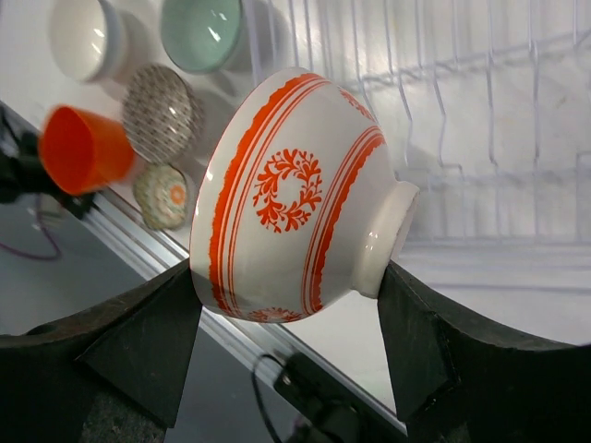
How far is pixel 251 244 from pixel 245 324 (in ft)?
1.363

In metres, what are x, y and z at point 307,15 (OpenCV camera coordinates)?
(0.005, -0.228, 0.402)

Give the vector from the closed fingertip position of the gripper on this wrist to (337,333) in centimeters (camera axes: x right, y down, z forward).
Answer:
(4.8, 12.3, 29.9)

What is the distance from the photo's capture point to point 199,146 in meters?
0.491

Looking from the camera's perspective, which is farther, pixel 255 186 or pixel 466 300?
pixel 466 300

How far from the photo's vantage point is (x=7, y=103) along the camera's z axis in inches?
26.02

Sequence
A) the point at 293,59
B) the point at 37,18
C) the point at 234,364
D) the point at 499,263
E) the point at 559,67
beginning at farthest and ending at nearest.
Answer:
the point at 37,18 → the point at 234,364 → the point at 293,59 → the point at 499,263 → the point at 559,67

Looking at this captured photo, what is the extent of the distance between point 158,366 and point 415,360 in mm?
71

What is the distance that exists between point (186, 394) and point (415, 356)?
57.4 centimetres

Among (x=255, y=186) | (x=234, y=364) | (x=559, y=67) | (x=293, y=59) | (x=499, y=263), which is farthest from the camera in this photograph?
(x=234, y=364)

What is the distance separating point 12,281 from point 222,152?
863mm

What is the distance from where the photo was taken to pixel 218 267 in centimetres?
12.2

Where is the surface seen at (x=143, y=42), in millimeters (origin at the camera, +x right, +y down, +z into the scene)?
(-223, -248, 504)

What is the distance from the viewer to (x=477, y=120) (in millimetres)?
349

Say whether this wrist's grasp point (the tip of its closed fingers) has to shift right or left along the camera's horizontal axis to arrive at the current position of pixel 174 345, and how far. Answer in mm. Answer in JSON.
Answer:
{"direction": "left", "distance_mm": 35}

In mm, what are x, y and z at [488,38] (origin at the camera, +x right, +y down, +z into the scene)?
(173, -169, 334)

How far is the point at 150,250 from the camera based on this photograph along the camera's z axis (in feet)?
1.837

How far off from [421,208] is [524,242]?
10.1 centimetres

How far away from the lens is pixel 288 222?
0.117 meters

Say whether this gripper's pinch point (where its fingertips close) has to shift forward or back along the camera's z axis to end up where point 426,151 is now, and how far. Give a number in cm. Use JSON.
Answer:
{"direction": "forward", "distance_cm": 22.3}

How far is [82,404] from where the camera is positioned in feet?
0.224

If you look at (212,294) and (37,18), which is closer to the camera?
(212,294)

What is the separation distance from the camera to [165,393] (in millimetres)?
107

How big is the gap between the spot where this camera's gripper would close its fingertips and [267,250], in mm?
33

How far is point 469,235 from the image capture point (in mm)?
367

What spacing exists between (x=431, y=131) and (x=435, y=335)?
1.065 feet

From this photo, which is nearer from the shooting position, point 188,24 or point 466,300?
point 466,300
